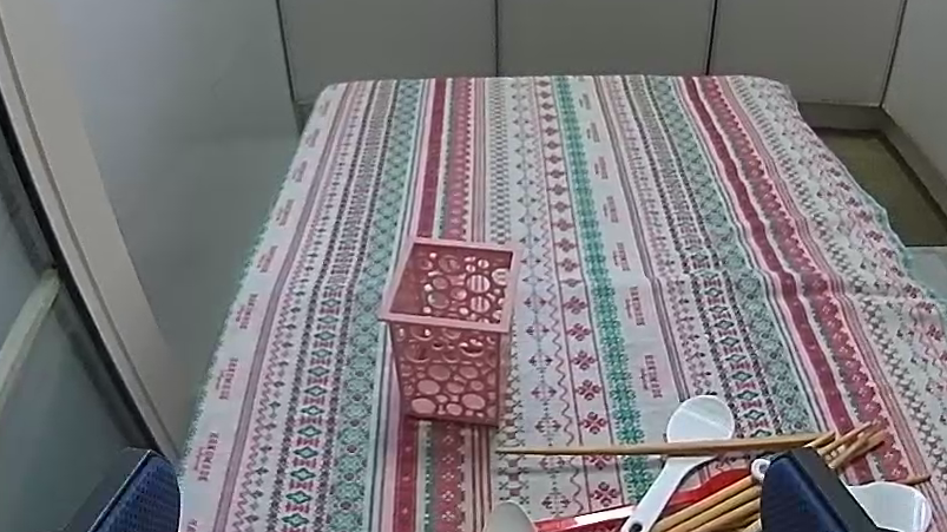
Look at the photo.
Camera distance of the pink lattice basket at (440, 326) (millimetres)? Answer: 425 millimetres.
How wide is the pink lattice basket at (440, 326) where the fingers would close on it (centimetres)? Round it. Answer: 7 centimetres.
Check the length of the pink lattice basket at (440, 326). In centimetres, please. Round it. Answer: 12 centimetres.
